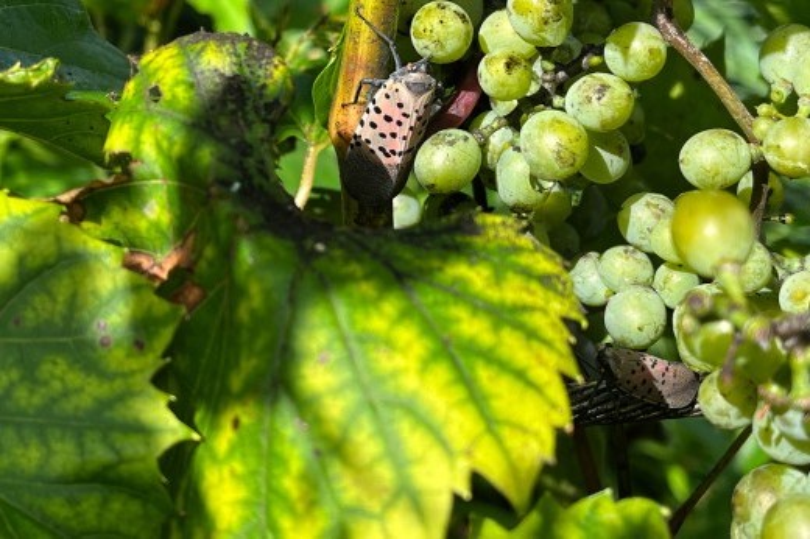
Give the depth of the spotted lanternfly at (390, 130) relative to the camera. Use a full sentence. Looking through the camera, the spotted lanternfly at (390, 130) is about 13.1 inches away.
I'd like the distance from the camera to the unripe grape at (711, 229). Use a full sentence. The unripe grape at (711, 229) sits 11.2 inches from the camera.
What is the distance between the camera and the green grape at (692, 327)? Use a full sentence. The green grape at (692, 327) sits 11.8 inches from the camera.
Camera-to-surface at (108, 195) range? Use a full sentence. Relative to the camera, the surface at (108, 195) sits at a depth of 12.6 inches.
What's the range from the camera to the surface at (195, 139)? Use a full sentence. The depth of the surface at (195, 139) is 12.5 inches.
